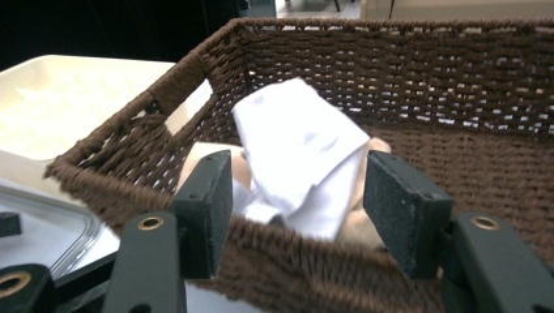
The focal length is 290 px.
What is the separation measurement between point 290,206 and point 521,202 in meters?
0.210

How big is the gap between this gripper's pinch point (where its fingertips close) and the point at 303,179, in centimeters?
8.5

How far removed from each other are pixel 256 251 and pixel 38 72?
0.525 m

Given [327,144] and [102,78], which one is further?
[102,78]

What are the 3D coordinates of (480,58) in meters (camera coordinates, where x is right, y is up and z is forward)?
(0.197, 0.095, 0.272)

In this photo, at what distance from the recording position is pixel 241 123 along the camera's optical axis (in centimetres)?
21.4

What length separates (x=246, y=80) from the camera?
0.372 m

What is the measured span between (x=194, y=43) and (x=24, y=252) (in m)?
1.357

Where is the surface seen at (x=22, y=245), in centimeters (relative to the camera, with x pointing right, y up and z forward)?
(-24.2, -8.6, 27.0)

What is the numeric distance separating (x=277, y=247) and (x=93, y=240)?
229 millimetres

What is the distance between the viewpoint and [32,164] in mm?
261

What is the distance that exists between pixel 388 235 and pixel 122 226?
17.2 cm

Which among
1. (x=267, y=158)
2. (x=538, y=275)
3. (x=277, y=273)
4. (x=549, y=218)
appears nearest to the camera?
(x=538, y=275)

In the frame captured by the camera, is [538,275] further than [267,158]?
No

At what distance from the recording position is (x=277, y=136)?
0.694ft

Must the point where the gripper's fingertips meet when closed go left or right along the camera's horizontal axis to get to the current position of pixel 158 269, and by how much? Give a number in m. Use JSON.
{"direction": "left", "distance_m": 0.031}

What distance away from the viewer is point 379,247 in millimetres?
211

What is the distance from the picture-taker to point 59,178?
6.11 inches

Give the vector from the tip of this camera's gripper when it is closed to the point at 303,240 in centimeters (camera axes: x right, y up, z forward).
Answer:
(0.2, -2.8, 0.2)

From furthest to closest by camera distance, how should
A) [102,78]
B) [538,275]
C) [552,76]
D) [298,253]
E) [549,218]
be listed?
[102,78] → [552,76] → [549,218] → [298,253] → [538,275]

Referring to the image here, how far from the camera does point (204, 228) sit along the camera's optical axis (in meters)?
0.072

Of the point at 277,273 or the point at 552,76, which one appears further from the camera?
the point at 552,76

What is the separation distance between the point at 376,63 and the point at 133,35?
1459 millimetres

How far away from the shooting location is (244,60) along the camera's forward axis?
0.358 m

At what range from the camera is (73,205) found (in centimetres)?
30.1

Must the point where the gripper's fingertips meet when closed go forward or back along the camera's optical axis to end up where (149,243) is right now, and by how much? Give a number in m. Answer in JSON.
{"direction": "back", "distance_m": 0.052}

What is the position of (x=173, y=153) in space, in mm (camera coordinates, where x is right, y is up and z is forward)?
(-89, 3, 247)
